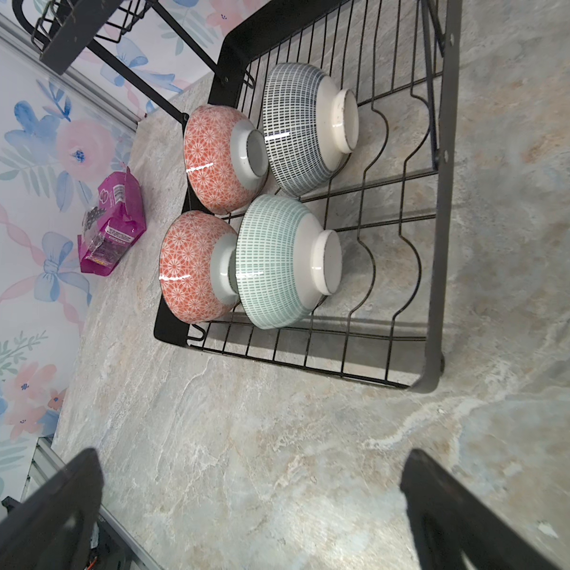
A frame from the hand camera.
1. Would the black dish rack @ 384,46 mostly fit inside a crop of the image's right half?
yes
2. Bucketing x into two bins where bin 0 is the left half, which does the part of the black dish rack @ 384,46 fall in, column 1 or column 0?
column 1
